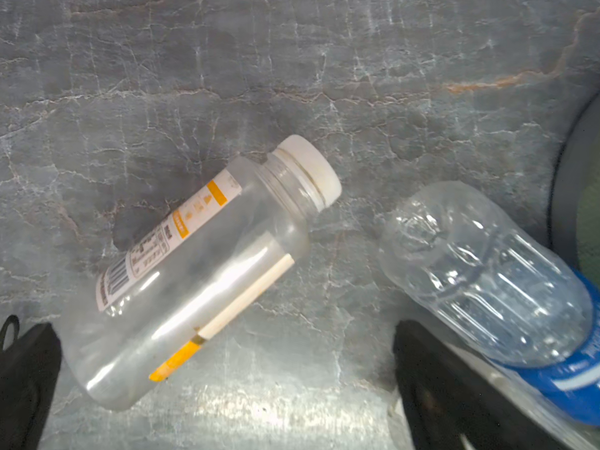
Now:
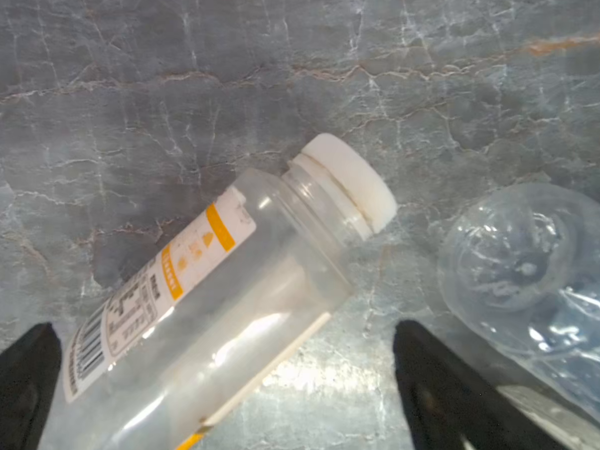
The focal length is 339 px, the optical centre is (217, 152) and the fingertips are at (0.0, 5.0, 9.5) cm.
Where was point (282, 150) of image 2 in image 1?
[264, 151]
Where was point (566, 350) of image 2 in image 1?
[454, 289]
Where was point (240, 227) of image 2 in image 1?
[230, 190]
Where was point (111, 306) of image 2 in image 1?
[133, 249]
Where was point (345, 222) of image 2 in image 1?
[305, 195]
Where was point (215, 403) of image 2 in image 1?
[207, 317]
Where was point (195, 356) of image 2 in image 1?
[195, 279]
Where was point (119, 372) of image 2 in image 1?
[139, 289]
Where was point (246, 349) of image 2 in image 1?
[232, 276]
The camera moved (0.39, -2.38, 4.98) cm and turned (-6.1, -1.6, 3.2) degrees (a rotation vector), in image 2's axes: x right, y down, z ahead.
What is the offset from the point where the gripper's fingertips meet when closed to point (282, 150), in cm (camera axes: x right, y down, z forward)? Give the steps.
In image 1: (264, 151)
Lens distortion: small
With the camera's turn undone = (264, 151) rotated by (6.1, 1.6, -3.2) degrees = (273, 112)
Disparity in y = 112 - 150 = -38 px
Pixels from centre = 112 - 152 = -40 px
Depth = (focal length · move down - pixels from centre · move ahead) / disparity = (339 · (-2.38) - (-40) · 4.98) / (-38) = (-806.82 - (-199.2)) / (-38) = -607.62 / (-38) = 16.0 cm
Right of the camera = (x - centre x) · depth / focal length = (282 - 217) · 16.0 / 339 = 3.1 cm
Down from the camera = (y - centre y) · depth / focal length = (150 - 152) · 16.0 / 339 = -0.1 cm
From the fingertips = (right, down, depth) - fingertips = (3.1, -0.1, 16.0) - (0.0, 5.0, 9.5) = (3.1, -5.1, 6.5) cm
Would the fingertips close on that exact spot? no
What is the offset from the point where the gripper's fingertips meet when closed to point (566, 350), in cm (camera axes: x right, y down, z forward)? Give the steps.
In image 1: (454, 289)
Lens distortion: small
With the camera's turn undone = (454, 289) rotated by (6.1, 1.6, -3.2) degrees = (466, 238)
Disparity in y = 238 - 350 = -112 px
Pixels from centre = 238 - 152 = 86 px
Depth = (focal length · move down - pixels from centre · move ahead) / disparity = (339 · (-2.38) - 86 · 4.98) / (-112) = (-806.82 - 428.28) / (-112) = -1235.1 / (-112) = 11.0 cm
Right of the camera ≈ 11.3 cm
Down from the camera ≈ 6.0 cm
From the fingertips = (right, down, depth) - fingertips = (11.3, 6.0, 11.0) - (0.0, 5.0, 9.5) = (11.3, 1.0, 1.5) cm
Would the fingertips close on that exact spot? no
